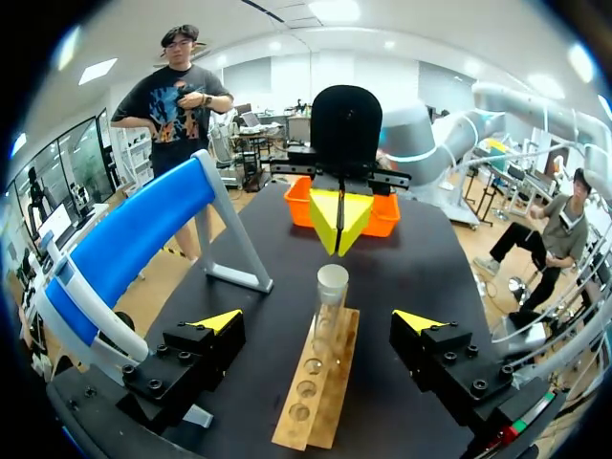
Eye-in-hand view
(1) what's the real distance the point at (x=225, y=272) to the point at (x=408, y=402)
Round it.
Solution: 43 centimetres
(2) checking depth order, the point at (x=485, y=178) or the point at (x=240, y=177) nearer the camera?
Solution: the point at (x=240, y=177)
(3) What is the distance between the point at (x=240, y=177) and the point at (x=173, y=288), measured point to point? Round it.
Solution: 164 centimetres
